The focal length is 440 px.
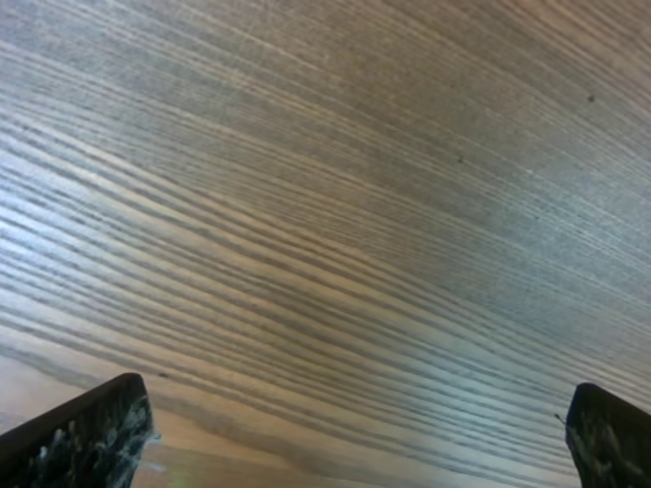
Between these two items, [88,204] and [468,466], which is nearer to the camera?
[88,204]

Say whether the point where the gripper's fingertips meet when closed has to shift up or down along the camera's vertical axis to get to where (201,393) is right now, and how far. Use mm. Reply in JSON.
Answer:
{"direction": "down", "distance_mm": 45}

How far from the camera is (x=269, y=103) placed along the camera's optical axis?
177 millimetres

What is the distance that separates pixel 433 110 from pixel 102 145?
5.27 inches

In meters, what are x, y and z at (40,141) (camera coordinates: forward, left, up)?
(0.177, 0.108, 0.039)

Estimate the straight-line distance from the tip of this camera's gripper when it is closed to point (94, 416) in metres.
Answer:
0.050

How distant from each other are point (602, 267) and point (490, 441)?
5.36 inches

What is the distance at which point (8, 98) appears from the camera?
17.0cm

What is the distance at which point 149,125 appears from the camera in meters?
0.178

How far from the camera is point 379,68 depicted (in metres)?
0.175

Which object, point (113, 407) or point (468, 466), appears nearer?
point (113, 407)

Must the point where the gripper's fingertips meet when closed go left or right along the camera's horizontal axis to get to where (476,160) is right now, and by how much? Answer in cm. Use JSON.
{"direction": "right", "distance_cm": 6.1}

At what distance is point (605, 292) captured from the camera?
236mm

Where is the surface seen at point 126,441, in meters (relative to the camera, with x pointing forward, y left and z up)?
(0.091, 0.039, -0.039)

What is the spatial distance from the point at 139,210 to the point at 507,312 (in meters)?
0.191

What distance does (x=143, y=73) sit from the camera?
169 millimetres

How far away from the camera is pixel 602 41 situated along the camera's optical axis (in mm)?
177

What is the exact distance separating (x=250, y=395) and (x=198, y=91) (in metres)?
0.157

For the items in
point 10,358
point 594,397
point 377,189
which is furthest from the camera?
point 10,358

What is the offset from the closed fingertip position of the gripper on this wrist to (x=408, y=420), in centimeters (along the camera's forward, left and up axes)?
(16.9, -4.3, -7.4)

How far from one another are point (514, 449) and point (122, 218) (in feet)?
0.913

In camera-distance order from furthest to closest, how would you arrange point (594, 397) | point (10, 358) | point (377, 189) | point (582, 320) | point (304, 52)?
point (582, 320)
point (10, 358)
point (377, 189)
point (304, 52)
point (594, 397)

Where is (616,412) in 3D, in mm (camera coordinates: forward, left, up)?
(75, -53, -31)

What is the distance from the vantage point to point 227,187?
19.1cm

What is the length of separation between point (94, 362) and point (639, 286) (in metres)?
0.295

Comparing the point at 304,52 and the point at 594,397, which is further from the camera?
the point at 304,52

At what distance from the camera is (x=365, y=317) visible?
0.227m
